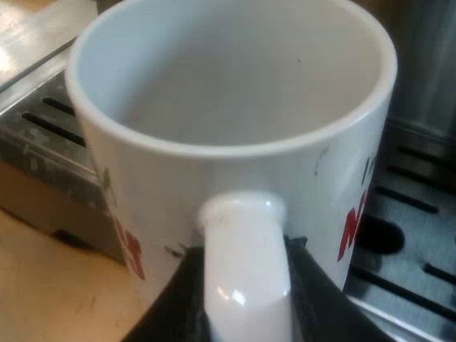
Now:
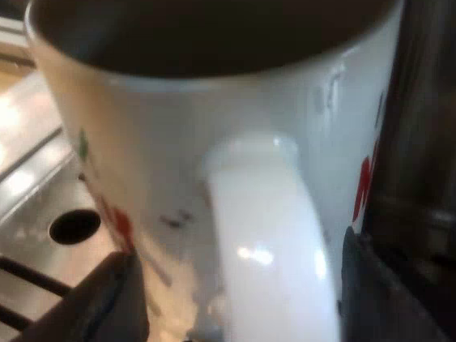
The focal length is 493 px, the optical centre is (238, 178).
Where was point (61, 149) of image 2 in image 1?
hidden
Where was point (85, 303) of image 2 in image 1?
on the gripper
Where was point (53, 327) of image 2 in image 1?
on the gripper
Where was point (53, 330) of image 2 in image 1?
on the gripper
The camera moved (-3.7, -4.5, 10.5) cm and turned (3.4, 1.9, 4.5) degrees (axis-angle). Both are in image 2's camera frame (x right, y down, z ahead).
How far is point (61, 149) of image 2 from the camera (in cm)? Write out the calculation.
Same point in image 1: hidden, so can't triangulate
Estimated depth ≈ 22.4 cm
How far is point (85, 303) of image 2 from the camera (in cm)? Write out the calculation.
Same point in image 1: it moves with the camera, so can't triangulate
Estimated depth ≈ 9.4 cm
